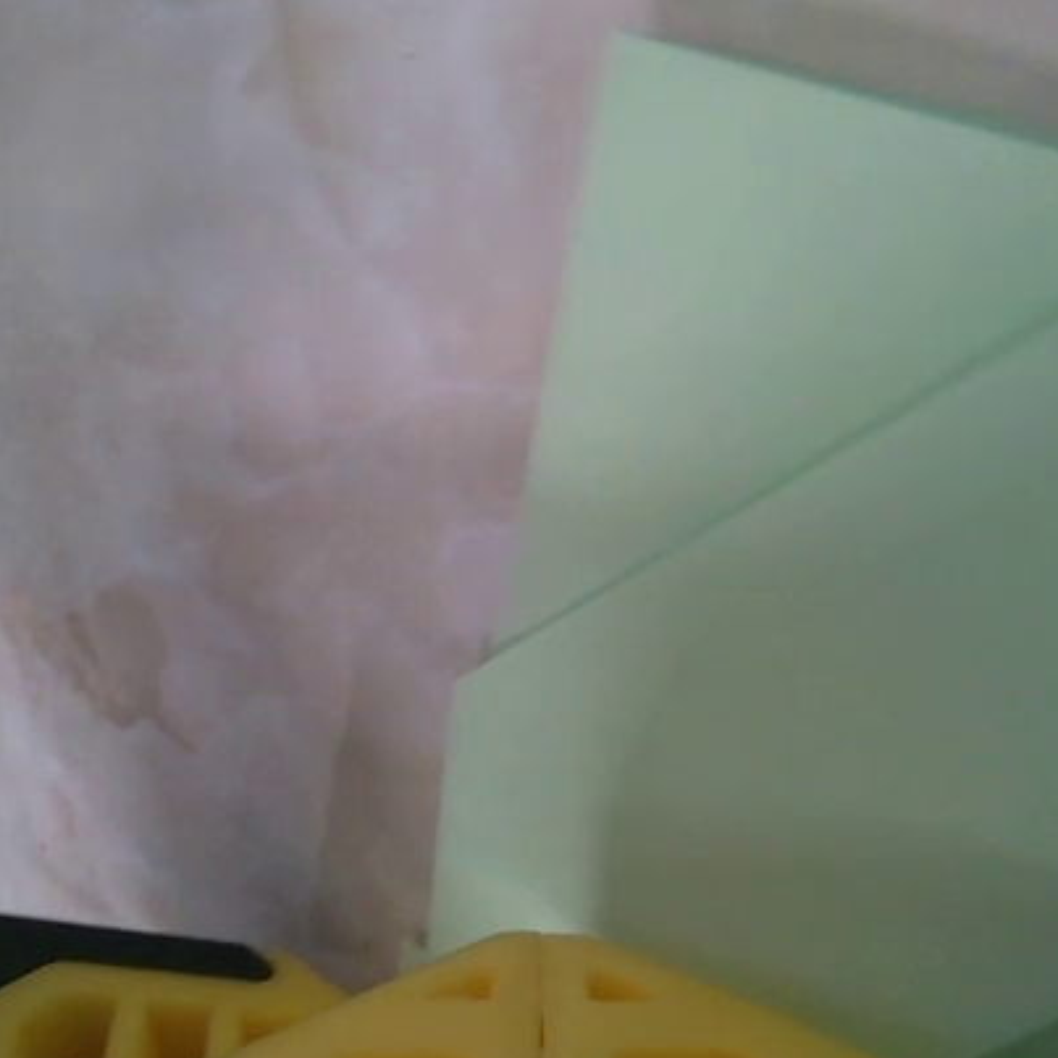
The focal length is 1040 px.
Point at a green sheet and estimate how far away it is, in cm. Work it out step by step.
Location: (799, 250)
Edges: (643, 39), (874, 424)
Span in the image = √((874 - 643)² + (424 - 39)²) = 449 px
Physical span ≈ 3.5 cm
Distance = focal length × physical span / span in the image = 1040 × 3.5 / 449 = 8.1 cm
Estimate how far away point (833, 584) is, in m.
0.079
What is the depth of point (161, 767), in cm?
17.2
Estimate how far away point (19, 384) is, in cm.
17.9
